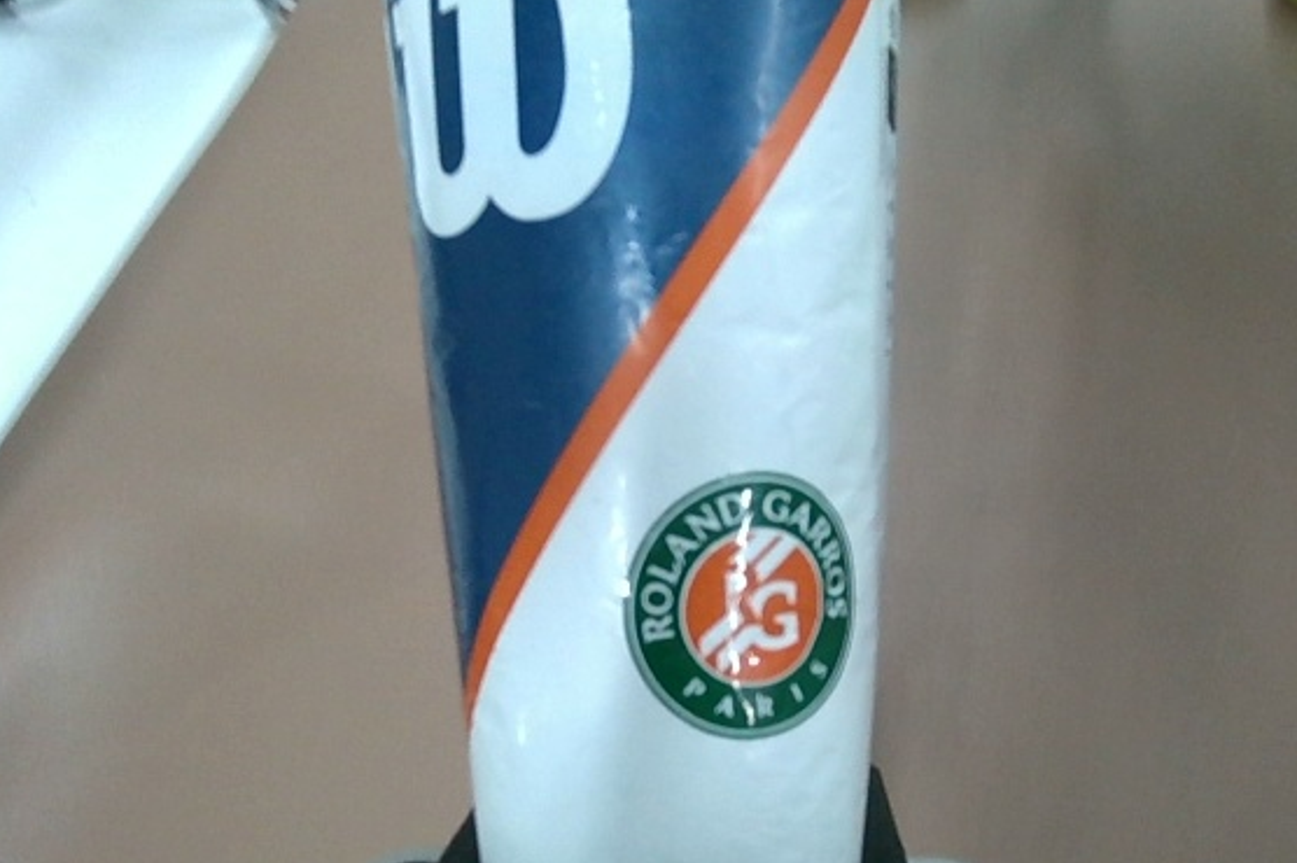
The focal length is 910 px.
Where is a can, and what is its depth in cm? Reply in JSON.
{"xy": [649, 122], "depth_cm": 9.7}
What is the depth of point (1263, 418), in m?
0.38
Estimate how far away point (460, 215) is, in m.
0.10
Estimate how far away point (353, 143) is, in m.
0.48
